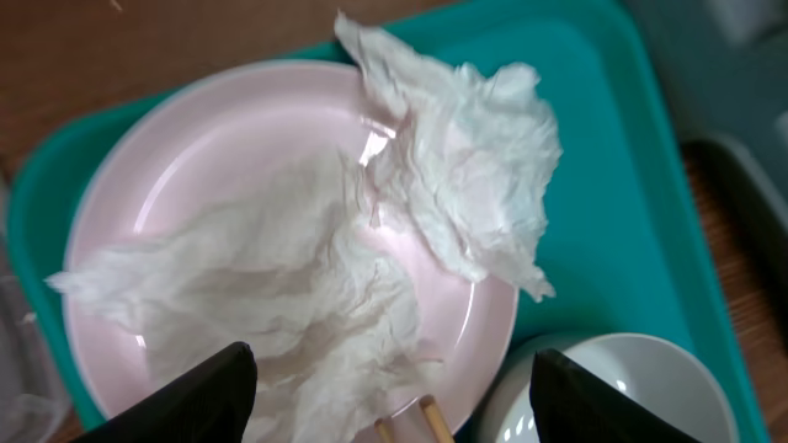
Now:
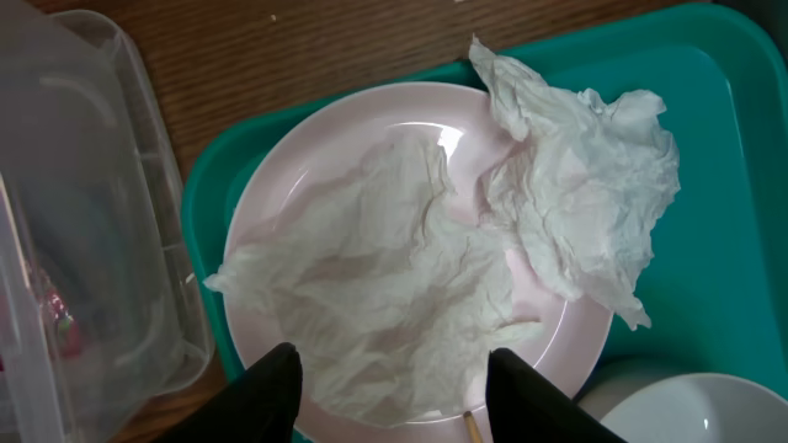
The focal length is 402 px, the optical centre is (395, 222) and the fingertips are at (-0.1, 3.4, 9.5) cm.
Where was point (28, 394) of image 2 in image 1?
out of view
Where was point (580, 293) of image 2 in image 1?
[484, 273]
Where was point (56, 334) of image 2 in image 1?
out of view
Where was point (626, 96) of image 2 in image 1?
[502, 69]
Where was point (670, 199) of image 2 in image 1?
[555, 164]
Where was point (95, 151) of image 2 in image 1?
out of view
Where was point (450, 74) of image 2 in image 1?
[320, 55]
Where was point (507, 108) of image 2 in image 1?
[381, 83]
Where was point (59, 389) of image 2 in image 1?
out of view
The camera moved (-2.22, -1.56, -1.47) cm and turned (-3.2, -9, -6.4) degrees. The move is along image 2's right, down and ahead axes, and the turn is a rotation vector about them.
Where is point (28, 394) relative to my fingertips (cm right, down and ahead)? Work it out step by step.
Same point in image 1: out of view, so can't triangulate
Depth ≈ 10.6 cm
Right of the camera = (x - centre x) × depth / focal length = (28 - 395) × 10.6 / 402 = -9.7 cm
Down from the camera = (y - centre y) × depth / focal length = (394 - 222) × 10.6 / 402 = 4.5 cm
From the fingertips = (right, down, depth) - fingertips = (-9.7, 4.5, 10.6) - (-0.1, 3.4, 9.5) = (-9.6, 1.1, 1.1) cm
Would closing now pinch that exact spot? no
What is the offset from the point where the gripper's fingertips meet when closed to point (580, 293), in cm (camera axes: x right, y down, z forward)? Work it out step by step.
Same point in image 1: (484, 273)
Lens distortion: small
Corrected for the turn = (484, 273) rotated by (3.2, 9, 6.4) degrees = (547, 266)
Disparity in x = 547 - 580 = -33 px
Pixels from centre = 547 - 395 = 152 px
Depth = (focal length × move right - pixels from centre × move ahead) / disparity = (402 × (-2.22) - 152 × (-1.47)) / (-33) = (-892.44 - (-223.44)) / (-33) = -669 / (-33) = 20.3 cm
Right of the camera = (x - centre x) × depth / focal length = (580 - 395) × 20.3 / 402 = 9.3 cm
Down from the camera = (y - centre y) × depth / focal length = (293 - 222) × 20.3 / 402 = 3.6 cm
From the fingertips = (right, down, depth) - fingertips = (9.3, 3.6, 20.3) - (-0.1, 3.4, 9.5) = (9.4, 0.2, 10.8) cm
Would closing now pinch that exact spot? no
